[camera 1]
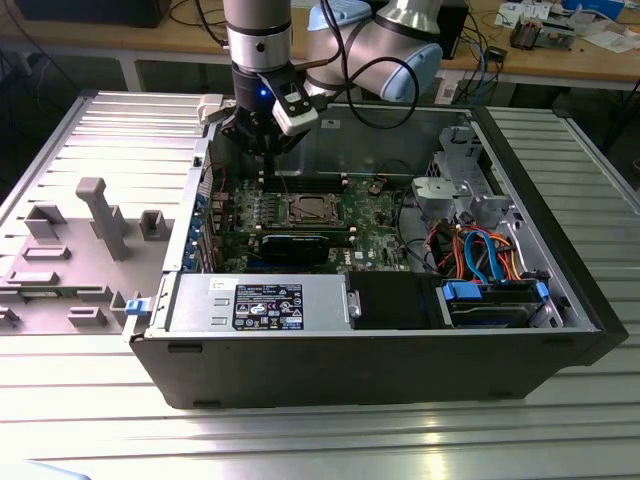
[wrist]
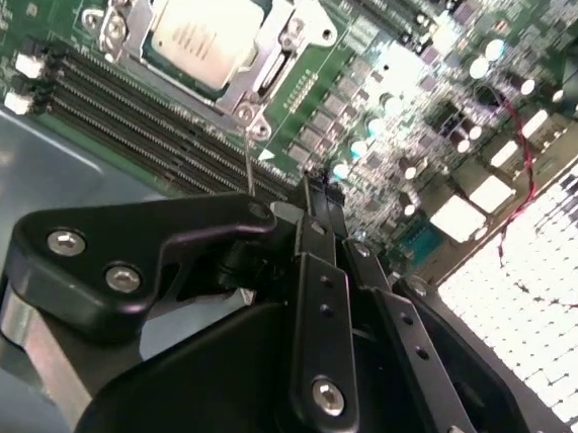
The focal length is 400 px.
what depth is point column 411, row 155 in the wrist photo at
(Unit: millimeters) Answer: 212 millimetres
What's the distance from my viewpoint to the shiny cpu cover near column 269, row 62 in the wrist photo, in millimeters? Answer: 187 millimetres
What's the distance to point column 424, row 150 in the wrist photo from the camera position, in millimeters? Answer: 211 millimetres
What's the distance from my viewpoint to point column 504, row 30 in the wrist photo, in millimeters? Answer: 182 millimetres
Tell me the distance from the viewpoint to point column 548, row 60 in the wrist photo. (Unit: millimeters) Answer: 187 millimetres
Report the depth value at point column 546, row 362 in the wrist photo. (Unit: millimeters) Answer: 139 millimetres
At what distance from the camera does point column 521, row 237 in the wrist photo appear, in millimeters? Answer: 178 millimetres
